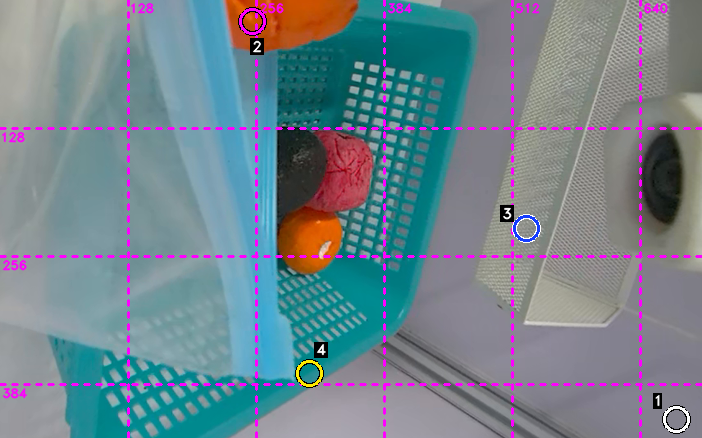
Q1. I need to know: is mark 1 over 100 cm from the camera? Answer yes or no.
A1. no

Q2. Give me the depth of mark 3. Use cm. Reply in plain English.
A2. The camera is 52.6 cm from mark 3.

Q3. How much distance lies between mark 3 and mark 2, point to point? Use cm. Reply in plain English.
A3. Estimated: 44.3 cm.

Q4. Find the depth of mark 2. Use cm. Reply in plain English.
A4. Mark 2 sits about 11.3 cm away.

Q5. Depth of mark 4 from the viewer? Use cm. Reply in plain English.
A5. About 42.7 cm.

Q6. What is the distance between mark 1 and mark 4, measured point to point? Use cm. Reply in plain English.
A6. 38.8 cm

